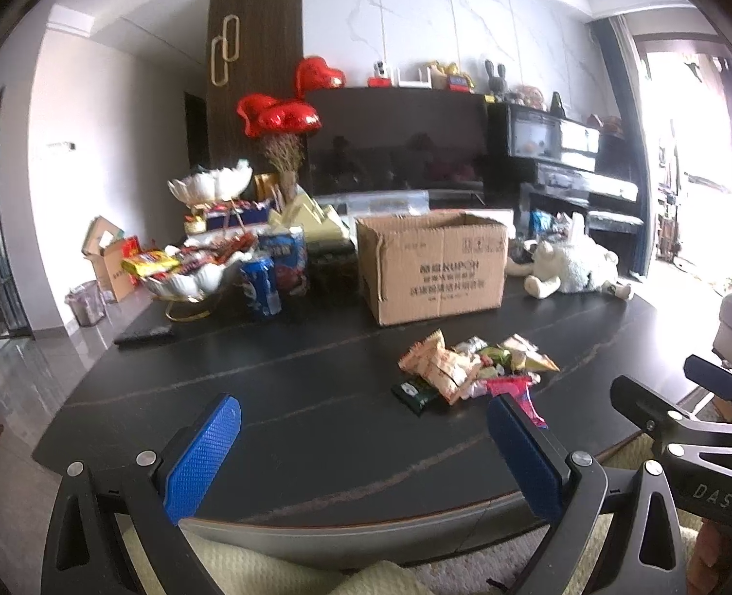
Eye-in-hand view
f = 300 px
* **the remote seen at x=144, y=333–the blue snack bag seen at x=285, y=260 distance:** 12.6 inches
* **depth difference (the point at x=583, y=262 farther than the box seen at x=433, y=267):** 3.3 inches
* **depth of the remote seen at x=144, y=333:** 18.1 inches
* **the point at x=549, y=163/the blue can seen at x=260, y=286 farther from lens:** The point at x=549, y=163
